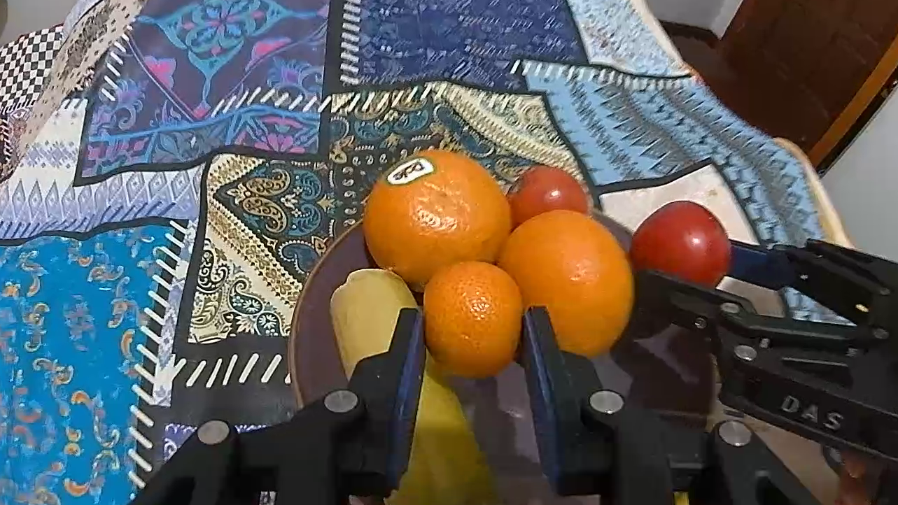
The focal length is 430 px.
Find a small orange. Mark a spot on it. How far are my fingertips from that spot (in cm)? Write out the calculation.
Where the fingertips would meet: at (475, 323), depth ≈ 13.1 cm
Small orange: at (472, 318), depth ≈ 11.6 cm
Ahead = object depth - fingertip depth = 11.6 - 13.1 = -1.5 cm
Right of the fingertips ≈ -0.1 cm
Down from the fingertips ≈ -0.5 cm
Total distance = sqrt(ahead^2 + right^2 + down^2) = sqrt((-1.5)^2 + (-0.1)^2 + (-0.5)^2) = 1.6 cm
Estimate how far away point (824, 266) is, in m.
0.146
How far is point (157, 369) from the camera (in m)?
0.144
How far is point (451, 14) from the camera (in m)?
0.333
